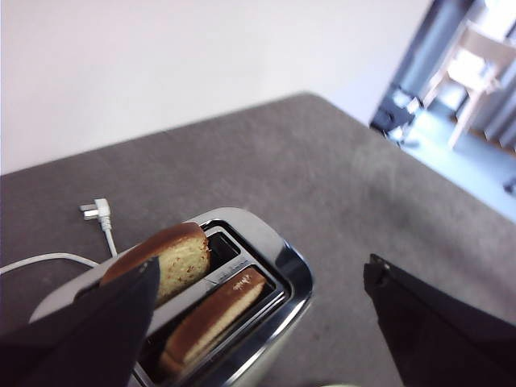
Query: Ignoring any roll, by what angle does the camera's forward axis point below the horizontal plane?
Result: Approximately 40 deg.
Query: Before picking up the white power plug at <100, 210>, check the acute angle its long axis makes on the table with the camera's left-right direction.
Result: Approximately 53 deg.
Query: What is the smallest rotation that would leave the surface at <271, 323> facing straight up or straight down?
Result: Approximately 0 deg.
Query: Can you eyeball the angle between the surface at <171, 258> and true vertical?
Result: Approximately 10 deg.
